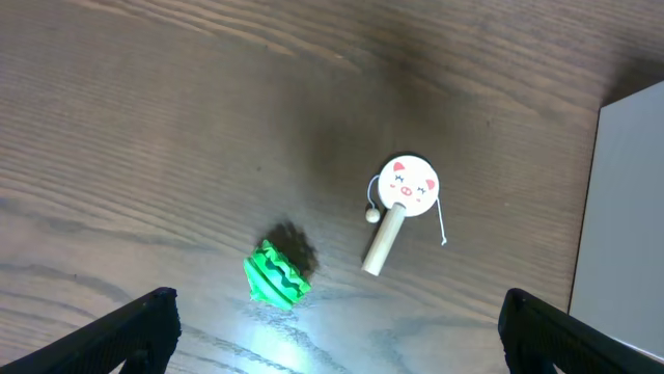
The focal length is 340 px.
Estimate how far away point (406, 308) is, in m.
0.28
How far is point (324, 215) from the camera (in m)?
0.28
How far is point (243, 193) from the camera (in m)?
0.29
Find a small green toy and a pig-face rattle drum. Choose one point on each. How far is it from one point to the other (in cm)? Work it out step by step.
Small green toy: pixel (280, 286), depth ≈ 23.1 cm
Pig-face rattle drum: pixel (409, 186), depth ≈ 27.8 cm
Difference in the image plane ≈ 12.0 cm
Depth difference = 27.8 − 23.1 = 4.7 cm
Straight-line distance = √(difference in the image plane² + depth difference²) = √(12.0² + 4.7²) = 12.9 cm
